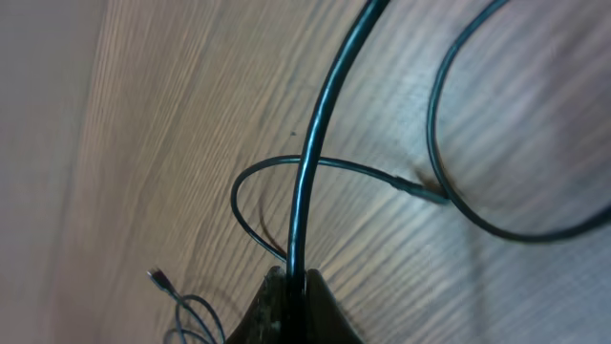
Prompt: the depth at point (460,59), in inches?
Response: about 7.0 in

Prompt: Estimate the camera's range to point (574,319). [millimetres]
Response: about 169 mm

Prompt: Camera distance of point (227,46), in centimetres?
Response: about 26.9 cm

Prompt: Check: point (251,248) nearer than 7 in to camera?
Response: no

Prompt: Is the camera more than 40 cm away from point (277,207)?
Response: no

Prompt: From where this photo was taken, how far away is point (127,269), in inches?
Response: about 16.5 in

